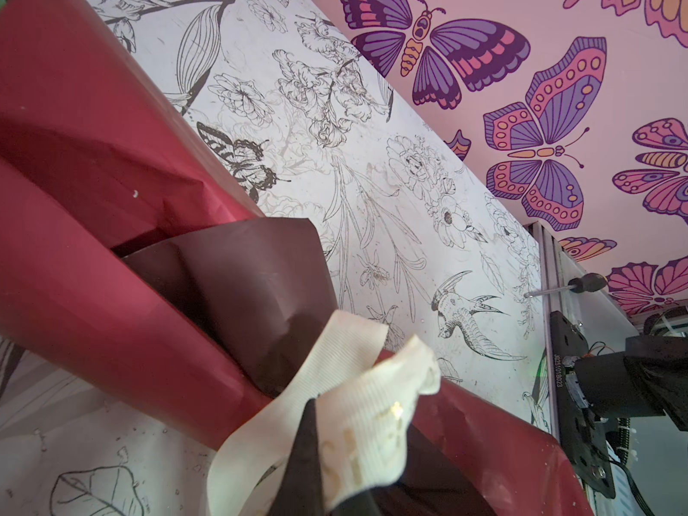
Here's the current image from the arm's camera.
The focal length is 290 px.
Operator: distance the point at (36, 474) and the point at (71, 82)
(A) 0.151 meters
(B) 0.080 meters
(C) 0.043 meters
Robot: A
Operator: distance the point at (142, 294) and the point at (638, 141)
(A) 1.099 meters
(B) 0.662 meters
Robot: B
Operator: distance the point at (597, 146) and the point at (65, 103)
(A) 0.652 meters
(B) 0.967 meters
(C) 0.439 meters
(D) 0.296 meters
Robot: A
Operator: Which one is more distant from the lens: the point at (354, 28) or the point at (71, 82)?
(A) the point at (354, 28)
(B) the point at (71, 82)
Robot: A
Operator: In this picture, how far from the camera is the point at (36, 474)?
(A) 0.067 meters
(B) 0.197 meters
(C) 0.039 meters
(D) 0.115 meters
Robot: D
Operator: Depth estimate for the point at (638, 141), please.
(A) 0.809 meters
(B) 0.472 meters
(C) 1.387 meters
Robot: B
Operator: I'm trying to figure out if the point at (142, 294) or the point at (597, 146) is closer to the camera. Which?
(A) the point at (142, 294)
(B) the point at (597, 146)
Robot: A
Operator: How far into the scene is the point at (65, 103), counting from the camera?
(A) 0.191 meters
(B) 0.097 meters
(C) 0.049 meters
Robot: B
